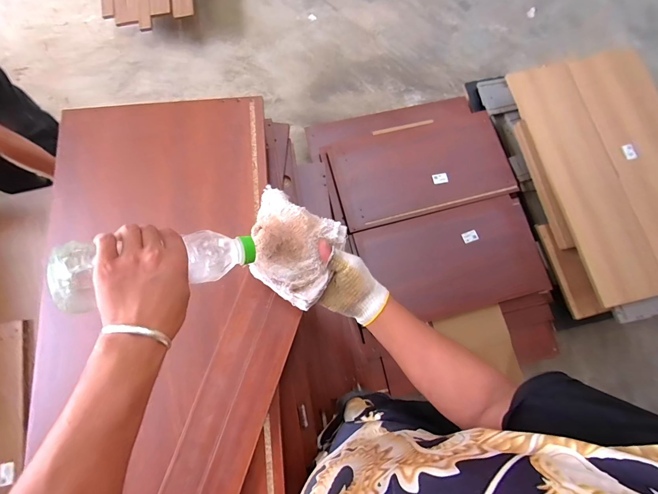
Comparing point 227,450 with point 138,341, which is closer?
point 138,341

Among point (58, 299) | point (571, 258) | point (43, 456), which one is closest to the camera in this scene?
point (43, 456)

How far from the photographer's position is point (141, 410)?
0.931 ft

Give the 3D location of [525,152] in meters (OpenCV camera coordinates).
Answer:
(0.836, -0.402, 1.313)

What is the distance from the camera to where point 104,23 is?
1.625 metres

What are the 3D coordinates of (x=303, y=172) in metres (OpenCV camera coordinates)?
(-0.082, -0.241, 0.997)

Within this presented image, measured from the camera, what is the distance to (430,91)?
1638mm

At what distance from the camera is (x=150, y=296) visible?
312 millimetres

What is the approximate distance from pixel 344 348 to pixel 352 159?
77.0cm

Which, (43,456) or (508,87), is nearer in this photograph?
(43,456)

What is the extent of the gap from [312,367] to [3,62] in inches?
83.40

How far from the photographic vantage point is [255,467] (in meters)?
0.507

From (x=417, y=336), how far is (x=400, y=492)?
0.190m

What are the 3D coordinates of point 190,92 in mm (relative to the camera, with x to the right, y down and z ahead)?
(-707, -792, 1580)

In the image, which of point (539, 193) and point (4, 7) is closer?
point (539, 193)

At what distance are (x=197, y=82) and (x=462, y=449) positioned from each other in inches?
71.74

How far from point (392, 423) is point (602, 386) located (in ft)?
5.057

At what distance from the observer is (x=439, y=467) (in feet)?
0.944

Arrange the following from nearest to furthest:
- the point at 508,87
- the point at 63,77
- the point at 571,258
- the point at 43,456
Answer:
1. the point at 43,456
2. the point at 571,258
3. the point at 508,87
4. the point at 63,77

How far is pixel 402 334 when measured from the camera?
1.457 ft

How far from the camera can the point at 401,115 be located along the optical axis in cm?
139.2

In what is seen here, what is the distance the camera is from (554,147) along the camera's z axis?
1231mm

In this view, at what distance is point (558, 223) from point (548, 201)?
9.7 centimetres
